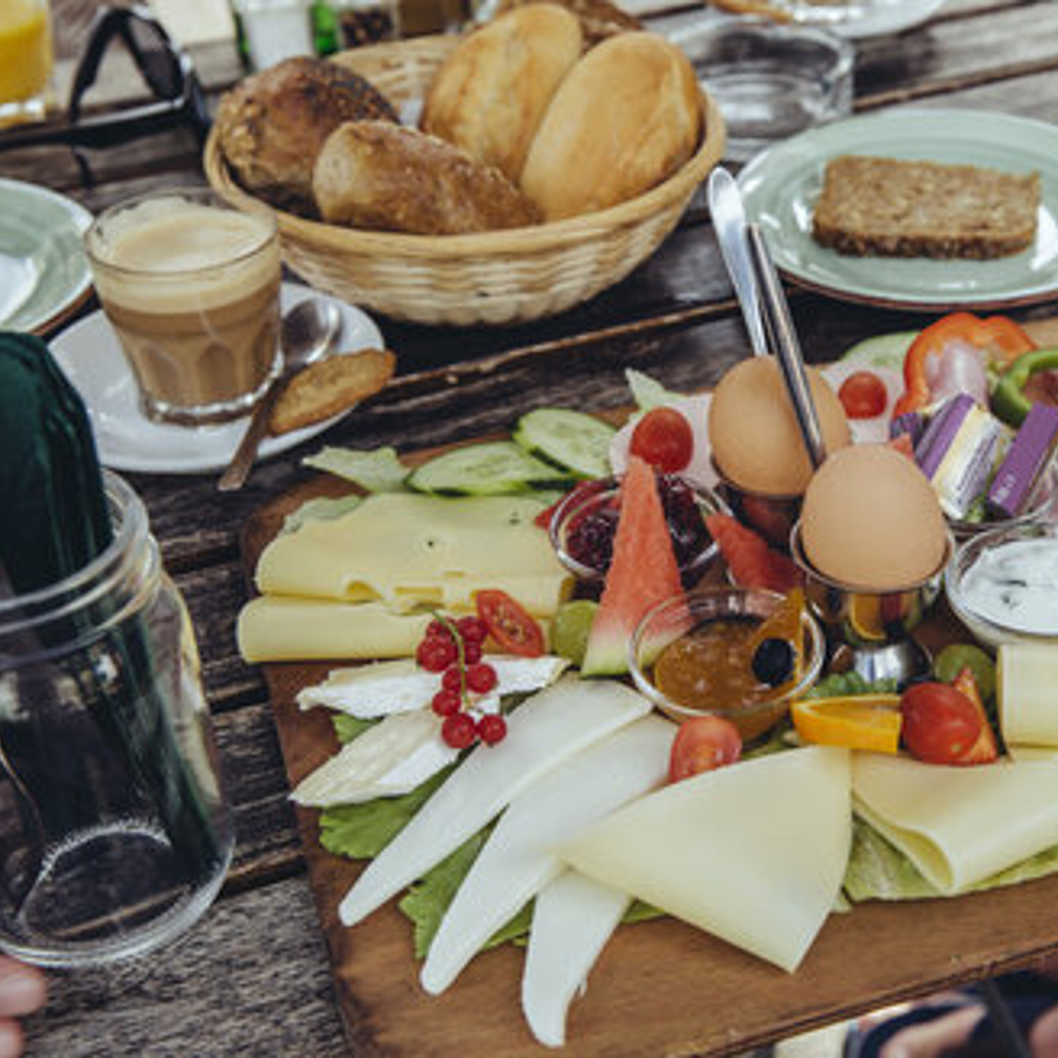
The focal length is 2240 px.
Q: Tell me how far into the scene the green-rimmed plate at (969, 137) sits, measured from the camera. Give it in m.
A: Approximately 1.179 m.
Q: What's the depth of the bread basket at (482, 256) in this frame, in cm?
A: Its depth is about 96.7 cm.
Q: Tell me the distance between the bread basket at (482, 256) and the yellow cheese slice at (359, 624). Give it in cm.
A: Around 18.6 cm.
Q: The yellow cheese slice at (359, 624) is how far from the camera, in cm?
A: Somewhere near 86.9 cm.
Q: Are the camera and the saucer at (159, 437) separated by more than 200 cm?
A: No
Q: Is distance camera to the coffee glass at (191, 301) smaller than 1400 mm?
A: Yes
